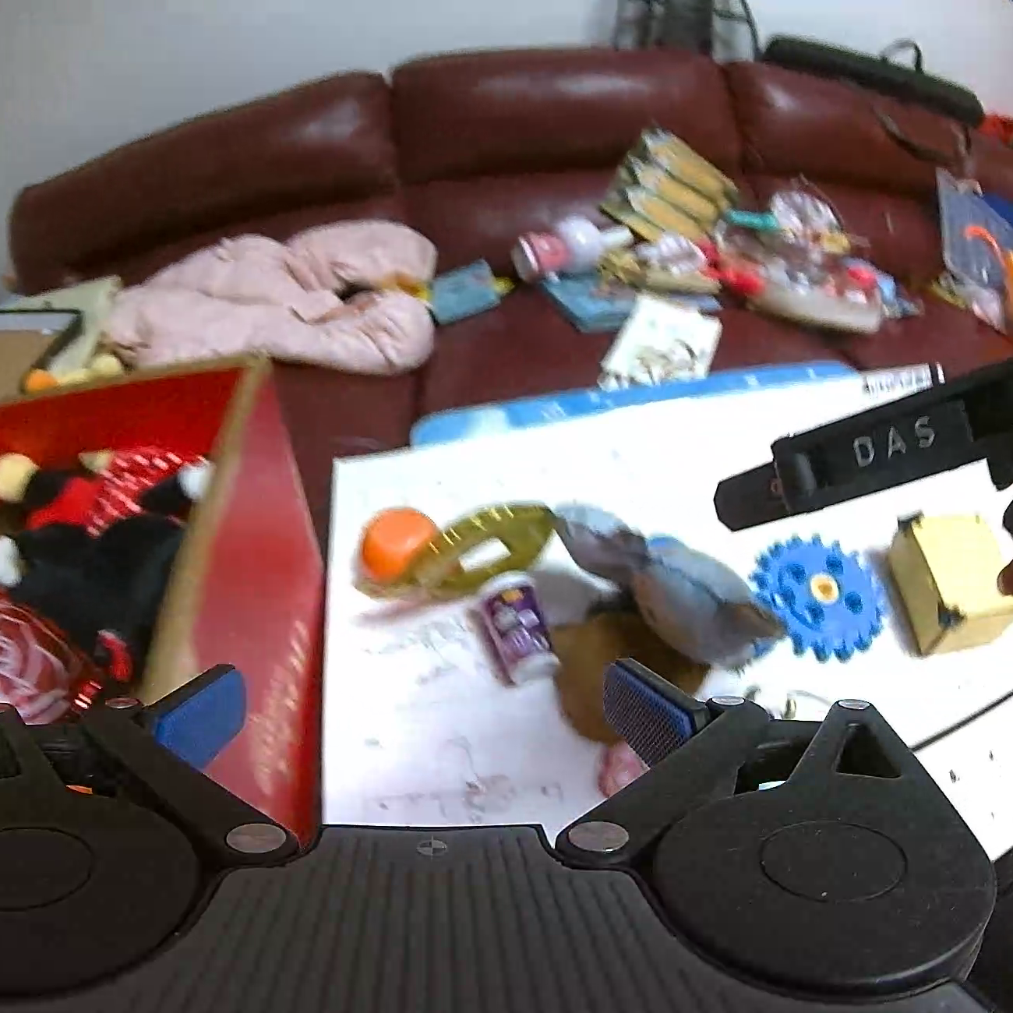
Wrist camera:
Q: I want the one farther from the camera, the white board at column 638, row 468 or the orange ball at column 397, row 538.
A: The white board.
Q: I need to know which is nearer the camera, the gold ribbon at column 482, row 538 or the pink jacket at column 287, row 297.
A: The gold ribbon.
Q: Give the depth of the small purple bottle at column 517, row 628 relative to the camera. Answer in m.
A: 0.382 m.
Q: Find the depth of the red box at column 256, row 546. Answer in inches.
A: 12.0 in.
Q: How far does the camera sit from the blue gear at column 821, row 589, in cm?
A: 37.8 cm.
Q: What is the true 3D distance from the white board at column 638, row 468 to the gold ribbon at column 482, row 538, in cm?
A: 24.5 cm.
